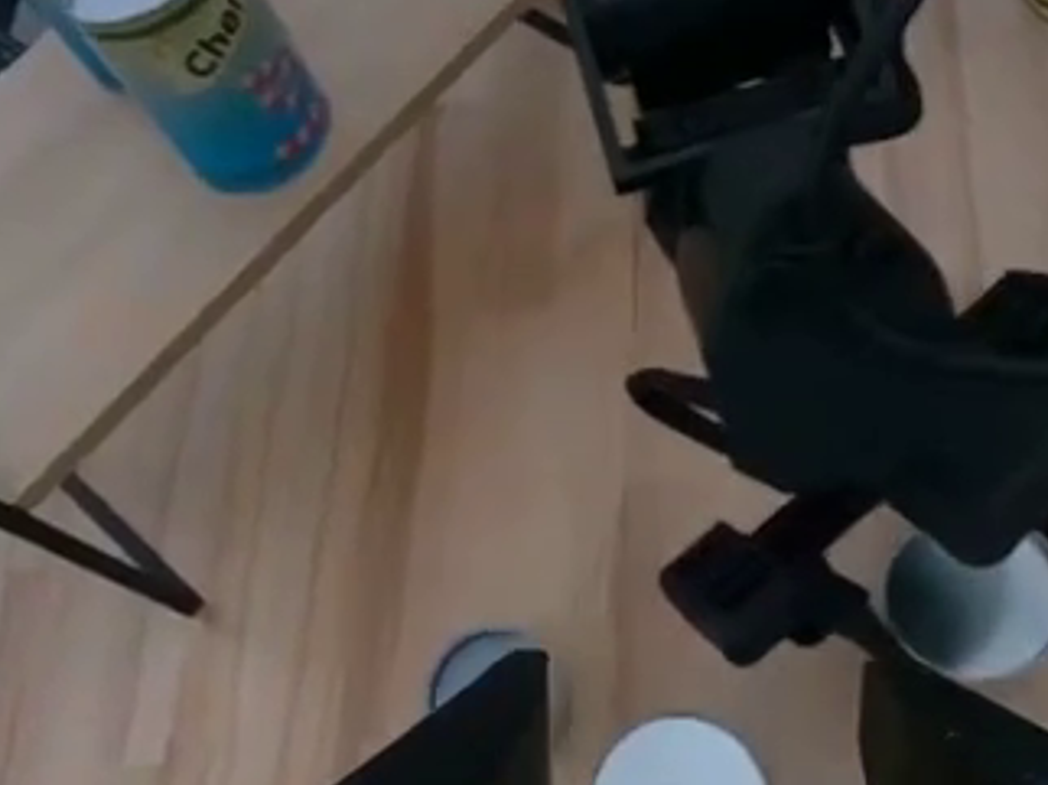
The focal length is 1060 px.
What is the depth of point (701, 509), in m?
0.528
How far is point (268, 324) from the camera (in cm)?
61.3
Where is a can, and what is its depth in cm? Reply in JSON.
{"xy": [167, 1], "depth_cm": 36.9}
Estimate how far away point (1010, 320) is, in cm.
34.5
